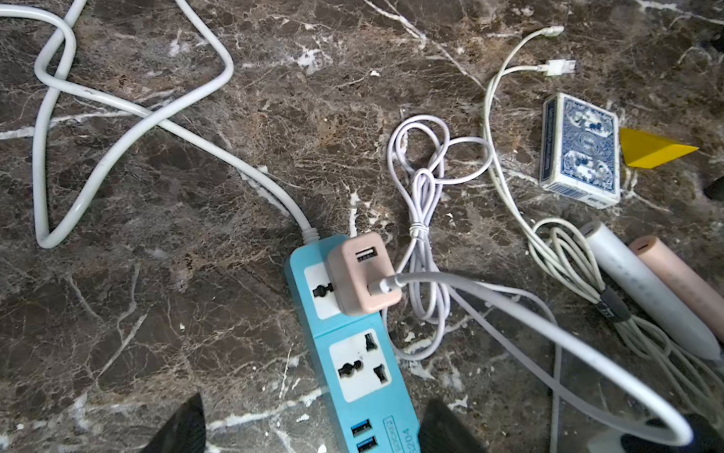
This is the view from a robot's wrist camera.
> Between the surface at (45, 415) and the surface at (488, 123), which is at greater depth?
The surface at (488, 123) sits farther back.
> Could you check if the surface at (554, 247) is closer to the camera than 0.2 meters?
no
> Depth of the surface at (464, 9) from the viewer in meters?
It's about 0.383 meters away.
